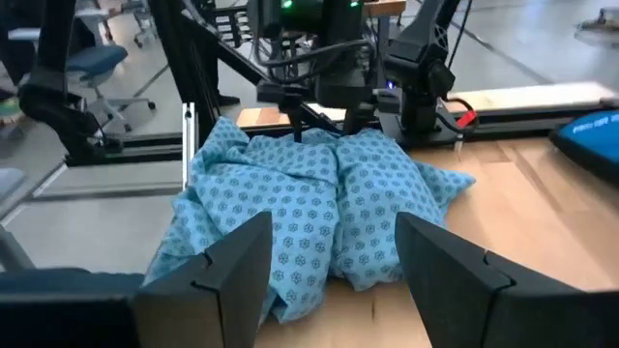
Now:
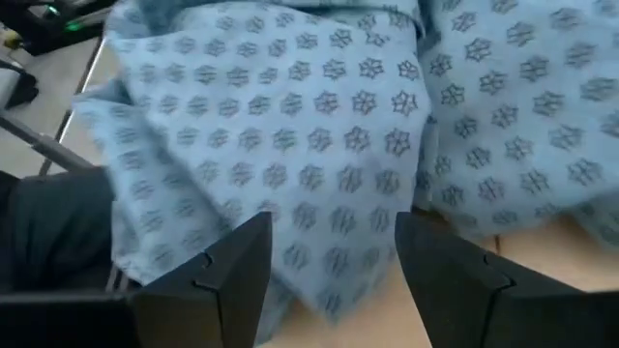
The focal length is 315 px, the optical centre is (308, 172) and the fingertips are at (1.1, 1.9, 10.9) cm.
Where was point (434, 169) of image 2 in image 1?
[341, 249]
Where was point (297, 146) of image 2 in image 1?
[283, 229]
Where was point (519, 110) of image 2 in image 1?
[375, 227]
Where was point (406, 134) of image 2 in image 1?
[328, 228]
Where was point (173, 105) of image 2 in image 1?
[225, 207]
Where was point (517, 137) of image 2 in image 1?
[375, 238]
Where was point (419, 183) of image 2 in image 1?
[333, 254]
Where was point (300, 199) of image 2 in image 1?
[282, 250]
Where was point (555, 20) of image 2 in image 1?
[386, 194]
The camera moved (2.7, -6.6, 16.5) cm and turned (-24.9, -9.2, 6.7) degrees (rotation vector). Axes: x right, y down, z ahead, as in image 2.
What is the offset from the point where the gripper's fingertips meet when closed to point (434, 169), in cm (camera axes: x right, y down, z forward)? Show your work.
Match in image 1: (341, 249)
Lens distortion: small
Without the rotation = (341, 249) rotated by (24.9, 9.2, -6.7) degrees = (395, 102)
Shift in y = 102 - 169 = -67 px
Pixels from centre = 102 - 172 = -70 px
Depth = (focal length * move down - pixels from centre * move ahead) / shift = (315 * (-6.6) - (-70) * 16.5) / (-67) = (-2079 - (-1155)) / (-67) = -924 / (-67) = 13.8 cm
Right of the camera = (x - centre x) * depth / focal length = (434 - 308) * 13.8 / 315 = 5.5 cm
Down from the camera = (y - centre y) * depth / focal length = (169 - 172) * 13.8 / 315 = -0.1 cm
Offset = (right, down, depth) - fingertips = (5.5, -0.1, 13.8) - (1.1, 1.9, 10.9) = (4.4, -2.0, 2.9) cm
Between the fingers? no
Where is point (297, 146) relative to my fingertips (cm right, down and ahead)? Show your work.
Match in image 1: (283, 229)
Lens distortion: small
Without the rotation = (283, 229) rotated by (24.9, 9.2, -6.7) degrees = (333, 89)
Shift in y = 89 - 146 = -57 px
Pixels from centre = 89 - 172 = -83 px
Depth = (focal length * move down - pixels from centre * move ahead) / shift = (315 * (-6.6) - (-83) * 16.5) / (-57) = (-2079 - (-1369.5)) / (-57) = -709.5 / (-57) = 12.4 cm
Right of the camera = (x - centre x) * depth / focal length = (297 - 308) * 12.4 / 315 = -0.4 cm
Down from the camera = (y - centre y) * depth / focal length = (146 - 172) * 12.4 / 315 = -1.0 cm
Offset = (right, down, depth) - fingertips = (-0.4, -1.0, 12.4) - (1.1, 1.9, 10.9) = (-1.5, -2.9, 1.5) cm
Between the fingers? no
